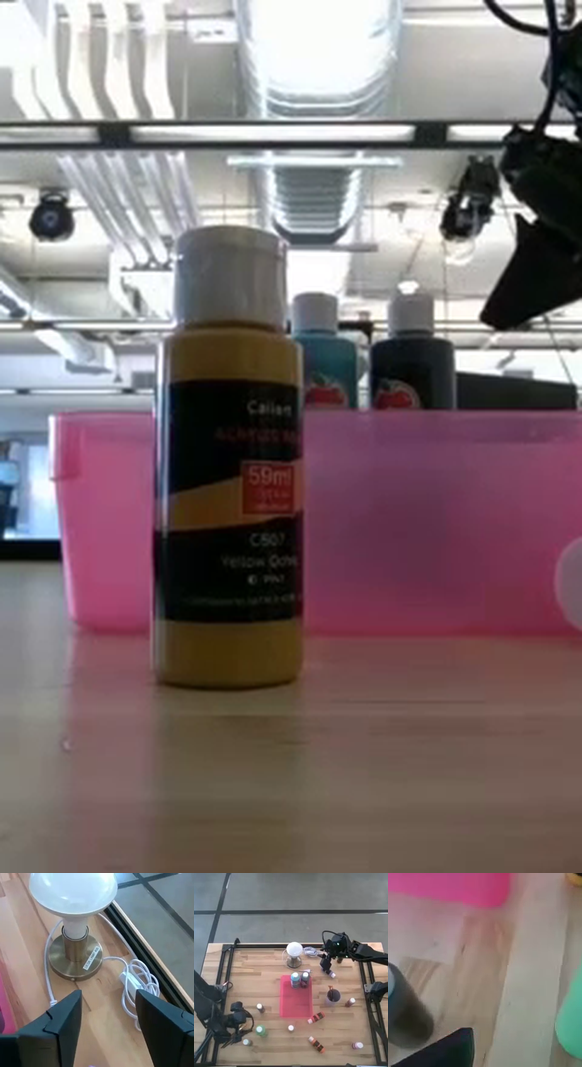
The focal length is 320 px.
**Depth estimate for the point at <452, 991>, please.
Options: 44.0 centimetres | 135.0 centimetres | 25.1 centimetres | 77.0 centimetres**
25.1 centimetres

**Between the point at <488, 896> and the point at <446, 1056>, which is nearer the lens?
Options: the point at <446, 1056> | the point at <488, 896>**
the point at <446, 1056>

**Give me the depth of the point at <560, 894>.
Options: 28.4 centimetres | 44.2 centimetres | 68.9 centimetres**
28.4 centimetres

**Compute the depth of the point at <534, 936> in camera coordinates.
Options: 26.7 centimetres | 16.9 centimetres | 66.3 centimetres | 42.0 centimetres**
26.7 centimetres

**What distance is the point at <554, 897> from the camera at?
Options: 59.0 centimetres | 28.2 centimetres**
28.2 centimetres

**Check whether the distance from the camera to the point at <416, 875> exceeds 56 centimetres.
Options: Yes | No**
No

